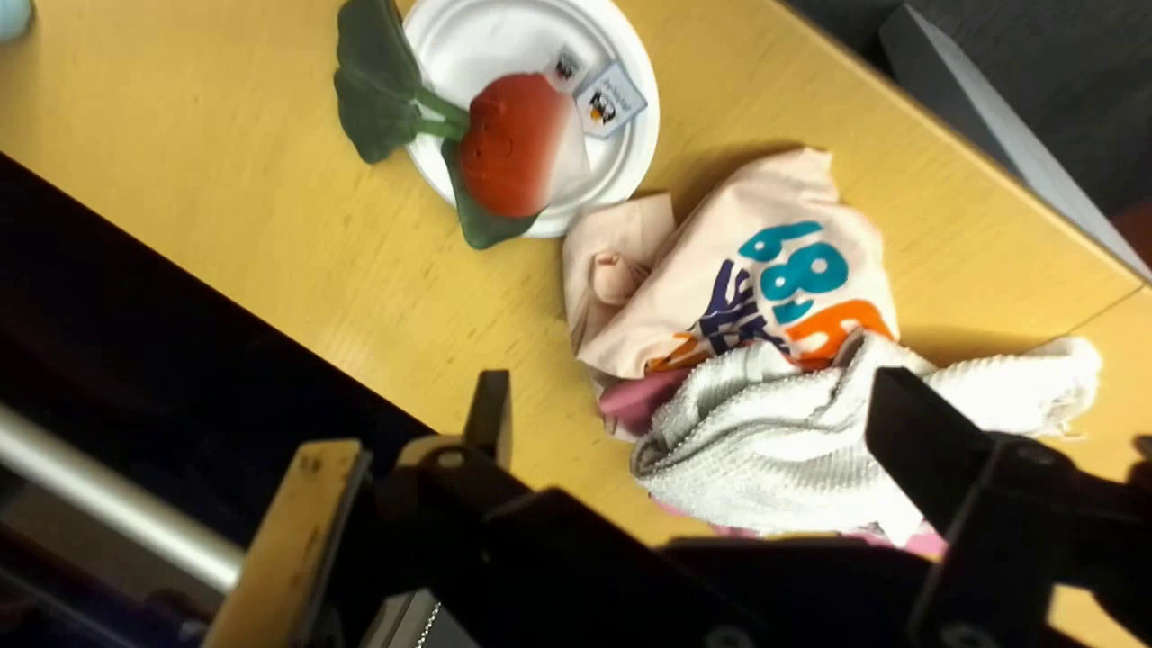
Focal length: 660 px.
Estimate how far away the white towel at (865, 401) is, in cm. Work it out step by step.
True size ≈ 11.8 cm
Endpoints: (862, 526), (868, 332)
Size in pixels = sqrt((868 - 862)^2 + (526 - 332)^2) = 194 px
Distance = focal length * true size / size in pixels = 660 * 11.8 / 194 = 40.1 cm
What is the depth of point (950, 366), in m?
0.412
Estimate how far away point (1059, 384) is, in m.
0.414
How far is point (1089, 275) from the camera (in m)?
0.390
